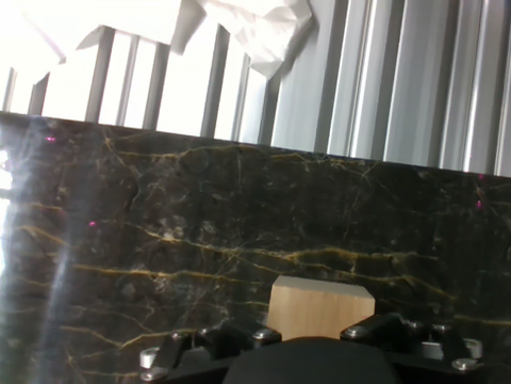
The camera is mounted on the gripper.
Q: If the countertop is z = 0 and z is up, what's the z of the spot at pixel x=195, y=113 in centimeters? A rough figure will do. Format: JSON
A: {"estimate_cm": 0}
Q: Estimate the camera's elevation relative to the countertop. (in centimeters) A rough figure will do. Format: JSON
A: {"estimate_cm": 33}
